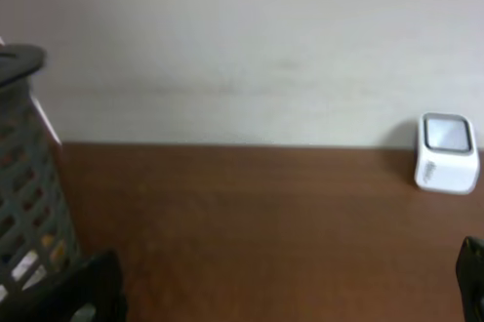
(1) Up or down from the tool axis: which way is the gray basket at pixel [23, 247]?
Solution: down
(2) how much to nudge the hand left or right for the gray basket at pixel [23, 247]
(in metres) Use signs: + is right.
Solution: -0.222
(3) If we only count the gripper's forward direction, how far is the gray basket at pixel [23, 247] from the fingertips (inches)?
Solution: 5.3
